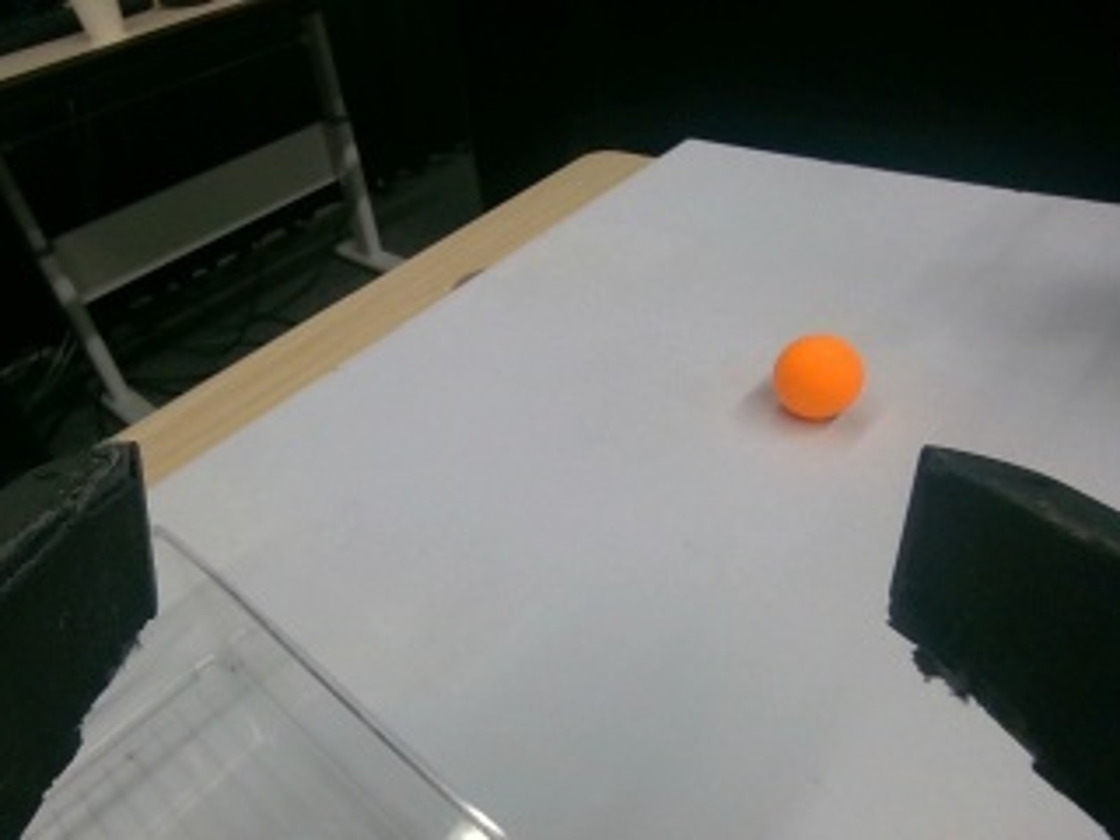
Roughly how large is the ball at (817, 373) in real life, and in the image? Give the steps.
Real size ≈ 4.2 cm
Edge pixels: (817, 334), (817, 421)
Size in pixels = 421 - 334 = 87 px
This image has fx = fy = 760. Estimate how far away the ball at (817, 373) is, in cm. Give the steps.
Depth = focal length · real size / size in pixels = 760 · 4.2 / 87 = 36.7 cm
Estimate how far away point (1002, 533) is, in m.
0.07
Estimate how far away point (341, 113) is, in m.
1.82
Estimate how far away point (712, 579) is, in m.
0.32
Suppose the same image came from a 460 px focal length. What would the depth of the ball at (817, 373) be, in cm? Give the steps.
Depth = focal length · real size / size in pixels = 460 · 4.2 / 87 = 22.2 cm
